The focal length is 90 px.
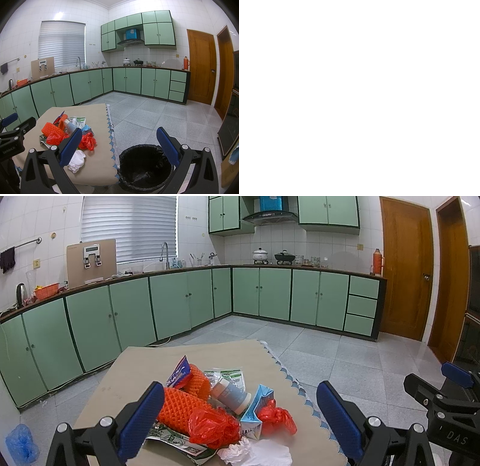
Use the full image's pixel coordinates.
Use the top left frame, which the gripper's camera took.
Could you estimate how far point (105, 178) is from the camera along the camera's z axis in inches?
8.20

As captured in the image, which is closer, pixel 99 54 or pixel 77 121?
pixel 77 121

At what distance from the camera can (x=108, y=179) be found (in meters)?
0.21

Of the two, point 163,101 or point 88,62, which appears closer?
point 163,101

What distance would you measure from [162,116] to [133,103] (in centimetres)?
72.7

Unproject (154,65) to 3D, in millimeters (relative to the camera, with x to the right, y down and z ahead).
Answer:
(861, -905, 2020)

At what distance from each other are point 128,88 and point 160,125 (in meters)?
1.55

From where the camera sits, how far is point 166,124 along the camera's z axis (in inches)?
47.74

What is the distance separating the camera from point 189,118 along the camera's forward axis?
4.164 ft

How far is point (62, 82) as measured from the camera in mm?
1556

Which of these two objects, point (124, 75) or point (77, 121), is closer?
point (77, 121)

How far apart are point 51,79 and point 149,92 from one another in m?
2.22

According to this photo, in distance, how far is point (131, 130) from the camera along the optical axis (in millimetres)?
1176

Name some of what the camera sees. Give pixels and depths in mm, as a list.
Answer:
- table [95, 171]: 226 mm
- black-lined bin [144, 165]: 546 mm

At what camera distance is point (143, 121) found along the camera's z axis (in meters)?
1.35

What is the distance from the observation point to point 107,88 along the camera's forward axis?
2.68 m

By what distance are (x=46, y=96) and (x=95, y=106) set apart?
136.3cm

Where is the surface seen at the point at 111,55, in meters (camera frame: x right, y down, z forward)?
(-0.310, -1.767, 3.137)
